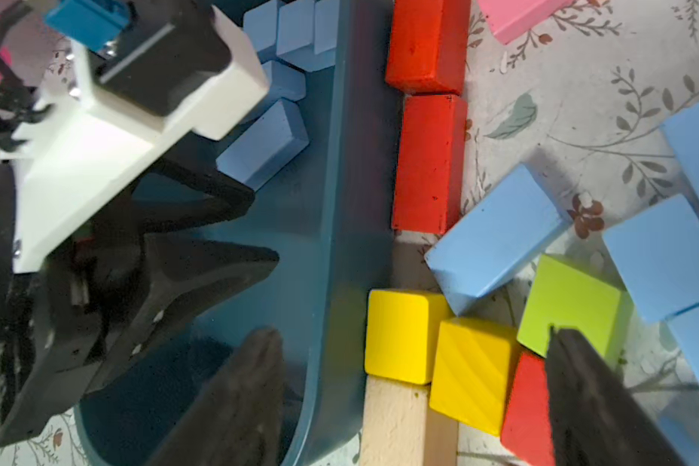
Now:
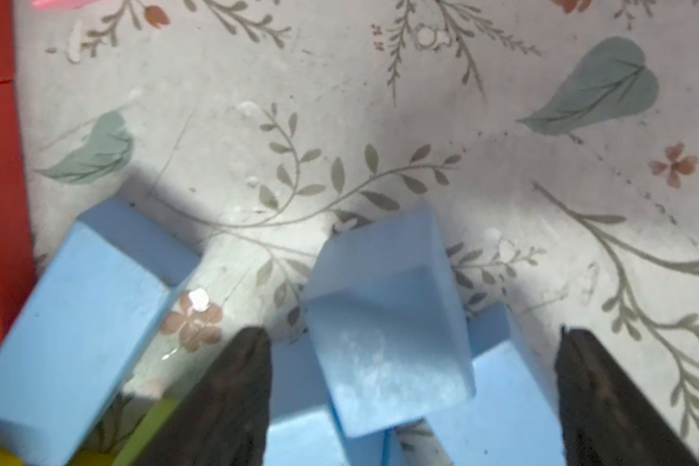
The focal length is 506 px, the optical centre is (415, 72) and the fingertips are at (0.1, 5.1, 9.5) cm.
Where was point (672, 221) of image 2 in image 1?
out of view
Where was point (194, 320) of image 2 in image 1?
[583, 215]
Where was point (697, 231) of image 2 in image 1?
out of view
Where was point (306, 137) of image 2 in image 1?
[642, 81]
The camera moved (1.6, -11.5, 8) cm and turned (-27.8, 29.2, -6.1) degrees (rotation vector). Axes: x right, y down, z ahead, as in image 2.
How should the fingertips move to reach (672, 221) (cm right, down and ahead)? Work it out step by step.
Same point in image 1: out of view, so can't triangulate
Depth ≈ 13.0 cm
Right of the camera ≈ 6.6 cm
Down from the camera ≈ 3.6 cm
Offset = (right, down, depth) - fingertips = (6.6, 3.6, 13.0) - (0.1, 5.1, 9.5) = (6.5, -1.5, 3.5) cm
Between the fingers? no
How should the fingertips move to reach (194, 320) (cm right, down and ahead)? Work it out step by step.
Same point in image 1: (583, 215)
Lens distortion: small
Corrected for the turn = (583, 215) rotated by (27.8, -29.2, 6.1) degrees = (311, -39)
Disparity in y = -39 - 320 = -359 px
Pixels from centre = -39 - 72 = -111 px
Depth = (focal length × move down - pixels from centre × move ahead) / disparity = (506 × (-11.5) - (-111) × 8) / (-359) = (-5819 - (-888)) / (-359) = -4931 / (-359) = 13.7 cm
Right of the camera ≈ -6.0 cm
Down from the camera ≈ 6.3 cm
Offset = (right, down, depth) - fingertips = (-6.0, 6.3, 13.7) - (0.1, 5.1, 9.5) = (-6.1, 1.2, 4.2) cm
Between the fingers? no
